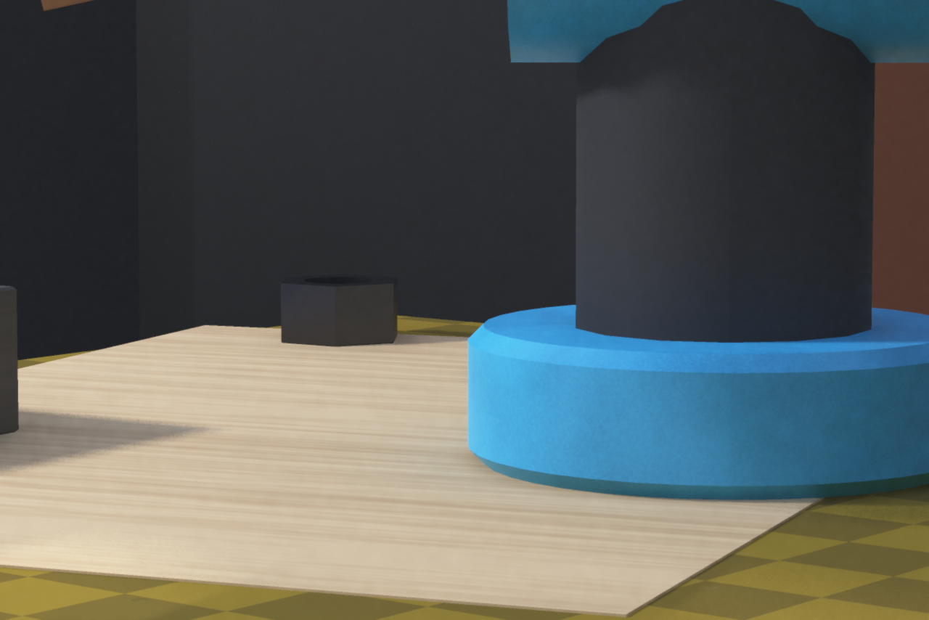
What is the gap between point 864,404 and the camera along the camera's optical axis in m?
0.73

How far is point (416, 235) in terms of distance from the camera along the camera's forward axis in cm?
438.8

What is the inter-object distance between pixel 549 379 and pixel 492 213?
3.66 m

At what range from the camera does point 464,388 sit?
934 millimetres

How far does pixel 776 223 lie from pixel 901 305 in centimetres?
59.4

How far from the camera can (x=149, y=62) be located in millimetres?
4287

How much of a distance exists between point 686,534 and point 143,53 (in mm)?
3652

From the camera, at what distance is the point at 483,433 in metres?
0.77

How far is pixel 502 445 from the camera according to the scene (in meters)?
0.76

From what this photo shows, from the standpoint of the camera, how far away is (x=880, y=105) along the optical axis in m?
1.33

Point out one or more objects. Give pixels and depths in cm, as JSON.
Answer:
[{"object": "nut", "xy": [339, 310], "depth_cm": 103.8}]

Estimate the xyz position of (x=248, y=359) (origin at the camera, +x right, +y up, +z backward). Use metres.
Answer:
(-0.071, -0.016, -1.007)

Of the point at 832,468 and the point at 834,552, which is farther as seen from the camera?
the point at 832,468

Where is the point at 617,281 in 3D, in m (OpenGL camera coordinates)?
(0.038, 0.007, -0.765)

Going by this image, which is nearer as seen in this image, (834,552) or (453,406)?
(834,552)

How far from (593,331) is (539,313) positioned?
0.05 meters

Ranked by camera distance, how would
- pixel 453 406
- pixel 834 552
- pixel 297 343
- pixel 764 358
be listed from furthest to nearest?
1. pixel 297 343
2. pixel 453 406
3. pixel 764 358
4. pixel 834 552

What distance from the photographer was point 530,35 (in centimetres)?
76.1
